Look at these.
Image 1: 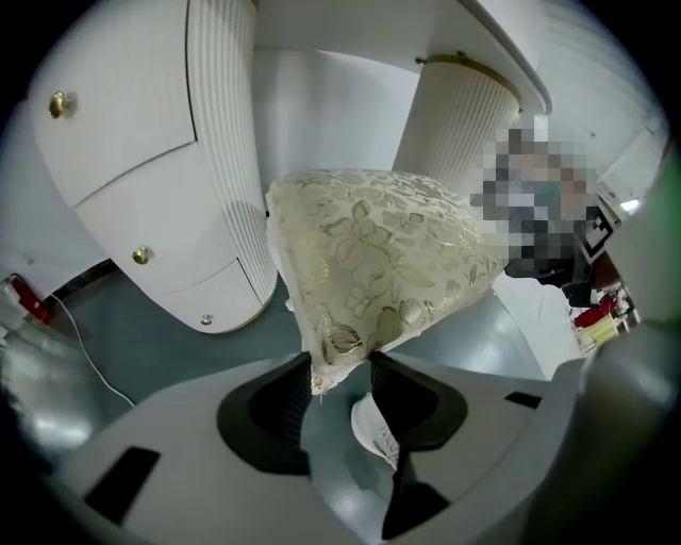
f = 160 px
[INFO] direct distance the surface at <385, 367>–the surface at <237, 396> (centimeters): 7.7
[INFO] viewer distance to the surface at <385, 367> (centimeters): 8.2
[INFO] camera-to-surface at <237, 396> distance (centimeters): 5.3
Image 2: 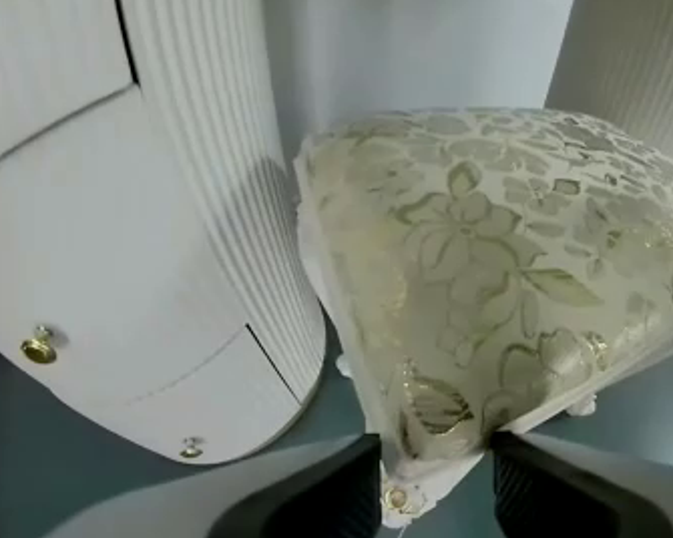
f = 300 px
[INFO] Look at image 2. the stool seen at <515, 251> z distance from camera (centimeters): 9.5
